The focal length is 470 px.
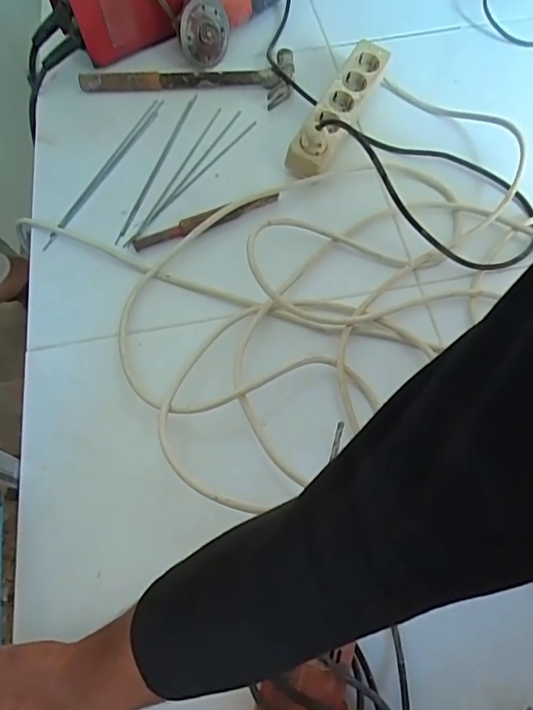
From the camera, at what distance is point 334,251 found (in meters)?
0.610

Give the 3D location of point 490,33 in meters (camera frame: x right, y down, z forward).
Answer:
(0.395, -0.567, 0.823)

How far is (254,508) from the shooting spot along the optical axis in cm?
40.4

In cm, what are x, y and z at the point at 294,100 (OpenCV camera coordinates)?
(4.5, -40.5, 74.3)

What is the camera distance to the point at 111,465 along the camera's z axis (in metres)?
0.519

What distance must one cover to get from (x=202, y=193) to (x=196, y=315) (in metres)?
0.202

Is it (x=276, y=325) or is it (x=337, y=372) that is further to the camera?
(x=276, y=325)

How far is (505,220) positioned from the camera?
62.0cm

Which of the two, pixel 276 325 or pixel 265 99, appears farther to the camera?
pixel 265 99

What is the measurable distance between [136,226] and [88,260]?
0.086m

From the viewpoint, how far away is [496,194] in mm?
659

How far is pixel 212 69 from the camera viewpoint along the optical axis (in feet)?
2.554

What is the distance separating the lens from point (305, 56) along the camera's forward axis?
2.660 feet

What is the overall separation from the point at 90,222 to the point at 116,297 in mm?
124

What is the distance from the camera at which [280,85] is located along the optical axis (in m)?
0.724

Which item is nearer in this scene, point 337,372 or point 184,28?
point 337,372

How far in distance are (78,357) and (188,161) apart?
37.5 centimetres

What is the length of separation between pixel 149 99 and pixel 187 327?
444 millimetres

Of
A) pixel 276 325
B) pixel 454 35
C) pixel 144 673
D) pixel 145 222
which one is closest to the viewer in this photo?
pixel 144 673

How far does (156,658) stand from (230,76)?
0.797m

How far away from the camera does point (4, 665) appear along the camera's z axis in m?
0.344

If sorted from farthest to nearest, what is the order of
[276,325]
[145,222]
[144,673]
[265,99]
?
[265,99]
[145,222]
[276,325]
[144,673]

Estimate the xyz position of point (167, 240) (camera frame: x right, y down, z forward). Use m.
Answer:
(-0.133, -0.154, 0.627)
